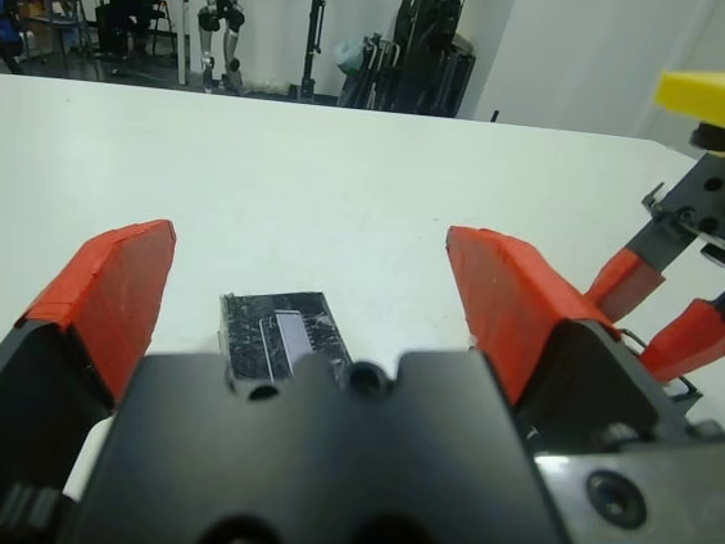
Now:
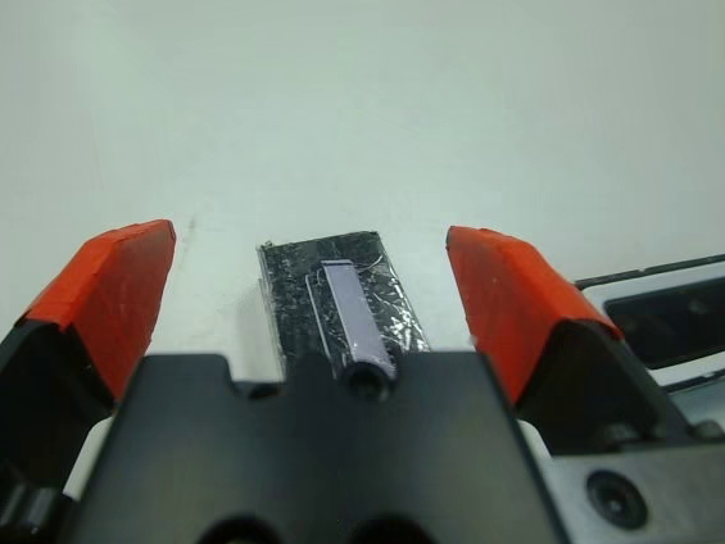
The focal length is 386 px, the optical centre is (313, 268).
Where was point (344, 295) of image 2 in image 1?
[291, 336]
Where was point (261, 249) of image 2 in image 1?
[223, 297]
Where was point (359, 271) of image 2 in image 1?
[306, 319]
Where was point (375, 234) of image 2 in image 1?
[321, 294]
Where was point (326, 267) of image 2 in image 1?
[278, 314]
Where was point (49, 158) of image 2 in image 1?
[42, 224]
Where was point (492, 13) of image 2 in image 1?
[421, 164]
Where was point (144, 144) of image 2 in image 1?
[130, 222]
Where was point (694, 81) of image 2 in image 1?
[580, 219]
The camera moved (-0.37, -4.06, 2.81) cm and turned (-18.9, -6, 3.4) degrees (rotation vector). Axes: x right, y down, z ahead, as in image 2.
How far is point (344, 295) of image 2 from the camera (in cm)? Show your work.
In image 1: (291, 336)
Lens distortion: small
Without the rotation = (291, 336) rotated by (18.9, 6, -3.4) degrees = (332, 207)
Parallax in y = 207 - 295 = -88 px
Pixels from centre = 207 - 268 = -61 px
Depth = (focal length * move down - pixels from centre * move ahead) / parallax = (386 * (-4.06) - (-61) * 2.81) / (-88) = (-1567.16 - (-171.41)) / (-88) = -1395.75 / (-88) = 15.9 cm
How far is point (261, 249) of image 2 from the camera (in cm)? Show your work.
In image 1: (223, 297)
Lens distortion: small
Without the rotation = (223, 297) rotated by (18.9, 6, -3.4) degrees = (261, 172)
Parallax in y = 172 - 249 = -77 px
Pixels from centre = 172 - 268 = -96 px
Depth = (focal length * move down - pixels from centre * move ahead) / parallax = (386 * (-4.06) - (-96) * 2.81) / (-77) = (-1567.16 - (-269.76)) / (-77) = -1297.4 / (-77) = 16.8 cm
